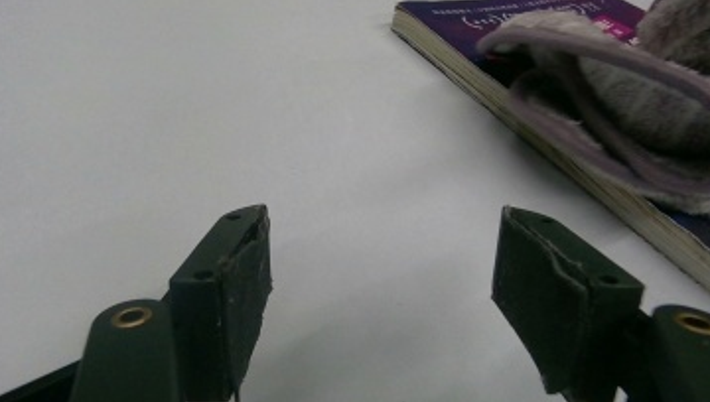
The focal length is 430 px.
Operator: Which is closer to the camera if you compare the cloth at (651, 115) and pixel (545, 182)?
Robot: The cloth at (651, 115)
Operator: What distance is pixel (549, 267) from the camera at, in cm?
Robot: 8 cm
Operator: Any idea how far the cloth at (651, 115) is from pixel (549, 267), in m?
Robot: 0.11 m
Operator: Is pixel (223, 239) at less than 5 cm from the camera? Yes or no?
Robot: No
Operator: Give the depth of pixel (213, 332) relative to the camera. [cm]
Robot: 7 cm
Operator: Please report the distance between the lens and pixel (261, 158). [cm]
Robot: 17 cm
